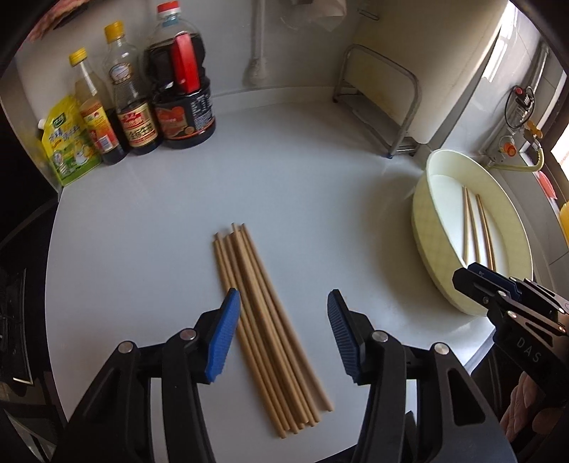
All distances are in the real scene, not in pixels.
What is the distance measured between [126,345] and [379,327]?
0.241m

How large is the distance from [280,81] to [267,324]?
1.461 feet

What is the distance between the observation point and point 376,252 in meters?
0.264

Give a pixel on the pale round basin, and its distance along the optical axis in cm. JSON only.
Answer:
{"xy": [423, 221], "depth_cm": 23.8}

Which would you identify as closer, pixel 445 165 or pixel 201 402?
pixel 201 402

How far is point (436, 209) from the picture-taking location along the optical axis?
202 mm

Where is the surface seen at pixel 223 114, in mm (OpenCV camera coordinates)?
(-122, -253, 384)

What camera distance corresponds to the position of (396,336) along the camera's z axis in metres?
0.215

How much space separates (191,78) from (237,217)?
0.215 m

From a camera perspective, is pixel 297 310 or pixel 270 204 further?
pixel 270 204

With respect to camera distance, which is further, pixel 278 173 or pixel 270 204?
pixel 278 173

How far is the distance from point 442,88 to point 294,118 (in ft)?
0.946

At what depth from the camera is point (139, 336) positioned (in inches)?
7.52

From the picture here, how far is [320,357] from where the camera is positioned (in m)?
0.202

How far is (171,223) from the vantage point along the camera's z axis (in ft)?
0.855

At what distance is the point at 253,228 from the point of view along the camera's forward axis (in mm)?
267

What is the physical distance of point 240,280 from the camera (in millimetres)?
230

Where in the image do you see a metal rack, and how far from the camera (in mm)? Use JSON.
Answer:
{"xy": [384, 107], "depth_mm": 318}

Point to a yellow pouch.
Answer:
[68,146]

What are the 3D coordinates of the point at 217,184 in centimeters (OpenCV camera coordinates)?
(-9.4, -7.7, 29.6)
